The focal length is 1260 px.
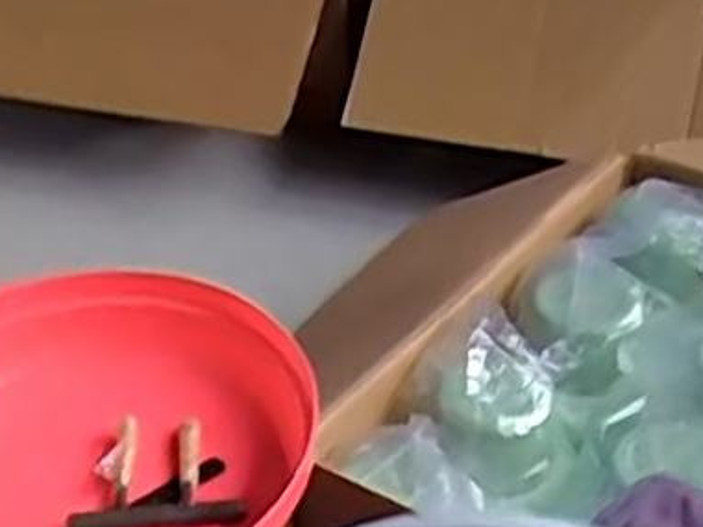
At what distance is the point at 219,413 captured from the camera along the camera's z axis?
63.2 centimetres

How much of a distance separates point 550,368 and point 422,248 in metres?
0.353

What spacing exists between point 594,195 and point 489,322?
269mm

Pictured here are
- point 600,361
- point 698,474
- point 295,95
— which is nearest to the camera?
point 698,474

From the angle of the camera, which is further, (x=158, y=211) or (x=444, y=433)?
(x=158, y=211)

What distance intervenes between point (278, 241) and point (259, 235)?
0.029 m

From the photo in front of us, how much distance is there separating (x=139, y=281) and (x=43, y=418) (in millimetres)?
86

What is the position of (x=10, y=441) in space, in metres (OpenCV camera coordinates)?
(-0.171, 0.089, 0.632)

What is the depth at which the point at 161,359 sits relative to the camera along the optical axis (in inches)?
25.77

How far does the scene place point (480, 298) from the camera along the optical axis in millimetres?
919

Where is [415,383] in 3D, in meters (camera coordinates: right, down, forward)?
(0.045, 0.086, 0.896)

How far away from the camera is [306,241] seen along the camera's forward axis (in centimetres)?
180.3

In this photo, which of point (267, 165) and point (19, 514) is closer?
point (19, 514)

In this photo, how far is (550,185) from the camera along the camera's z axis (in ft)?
4.132

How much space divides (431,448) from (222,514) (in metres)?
0.280

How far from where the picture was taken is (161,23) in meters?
1.758

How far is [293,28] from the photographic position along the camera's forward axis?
163.3 cm

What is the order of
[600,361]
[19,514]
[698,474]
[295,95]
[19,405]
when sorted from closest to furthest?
1. [19,514]
2. [19,405]
3. [698,474]
4. [600,361]
5. [295,95]

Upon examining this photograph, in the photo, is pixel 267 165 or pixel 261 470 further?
pixel 267 165

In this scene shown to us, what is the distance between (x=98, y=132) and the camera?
1836 millimetres

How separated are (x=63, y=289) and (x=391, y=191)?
1.030 metres

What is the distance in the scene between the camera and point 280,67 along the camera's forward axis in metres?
1.692

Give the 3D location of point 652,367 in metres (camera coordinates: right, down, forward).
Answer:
(0.223, 0.077, 0.934)
